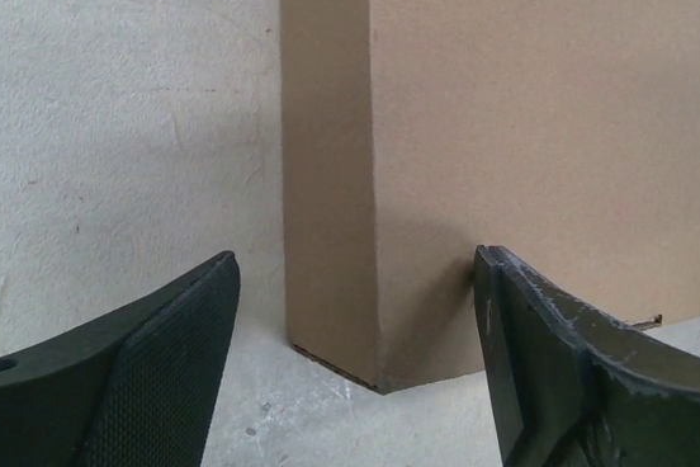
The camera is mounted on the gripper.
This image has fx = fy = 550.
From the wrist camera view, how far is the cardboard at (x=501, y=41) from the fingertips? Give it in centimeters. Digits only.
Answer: 8
